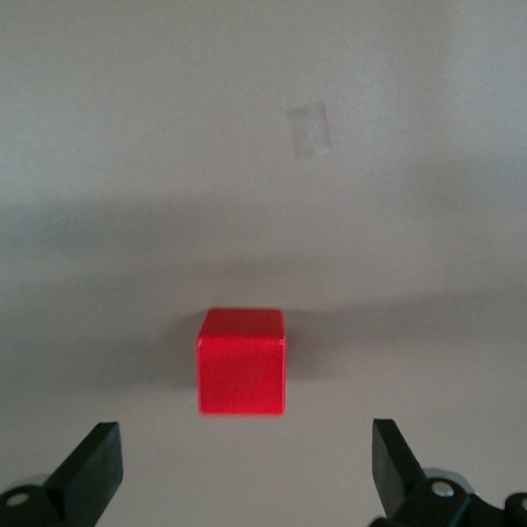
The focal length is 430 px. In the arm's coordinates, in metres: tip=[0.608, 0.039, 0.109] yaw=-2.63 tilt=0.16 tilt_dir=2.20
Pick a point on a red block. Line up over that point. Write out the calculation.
Red block: at (242, 343)
Going straight down, the gripper lands at: (254, 348)
Offset right in the image ≈ -0.006 m
Offset up in the image ≈ 0.003 m
Image right, in the arm's axes = (cos(yaw), sin(yaw)) = (cos(-2.63), sin(-2.63)) = (-0.872, -0.490)
Image up, in the arm's axes = (-sin(yaw), cos(yaw)) = (0.490, -0.872)
Move = offset right * image right + offset up * image up = -0.006 * (-0.872, -0.490) + 0.003 * (0.490, -0.872) = (0.007, 0.000) m
Target = tip + move = (0.608, 0.039) + (0.007, 0.000) = (0.615, 0.039) m
Distance to move = sqrt(0.007^2 + 0.000^2) = 0.007 m
Already lined up (within 0.02 m)? 0.007 < 0.02, so yes
